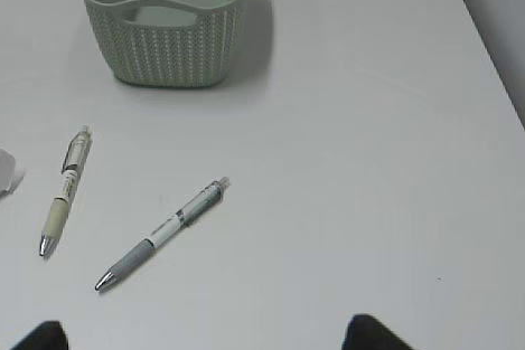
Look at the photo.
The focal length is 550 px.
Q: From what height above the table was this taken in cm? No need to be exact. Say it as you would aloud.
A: thirty-three centimetres
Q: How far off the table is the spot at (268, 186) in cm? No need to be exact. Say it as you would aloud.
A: zero centimetres
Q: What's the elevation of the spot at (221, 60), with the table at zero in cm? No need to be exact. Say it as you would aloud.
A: three centimetres
